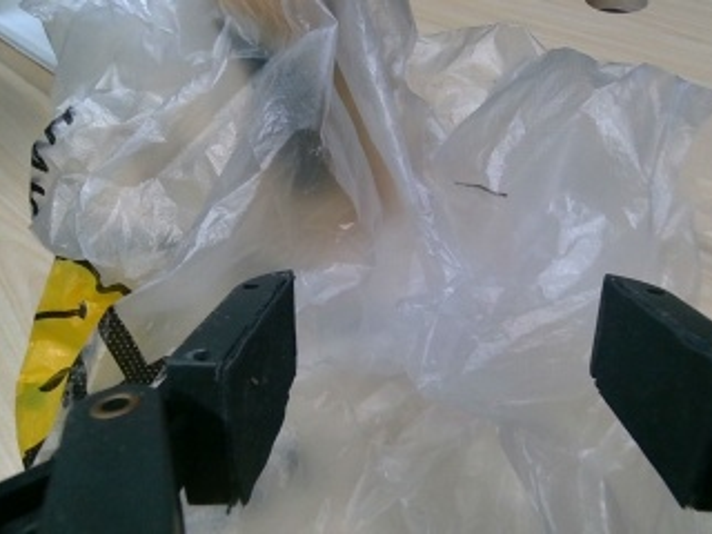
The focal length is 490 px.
1. What's the distance between the spot at x=277, y=283 and the spot at x=684, y=232? Use centimeters.
About 20.5 centimetres
2. Which has the lower depth value, the spot at x=684, y=232 or the spot at x=701, y=76?
The spot at x=684, y=232
3. Please report the distance between the lens and the spot at x=325, y=265. Use centimeters.
About 21.1 centimetres
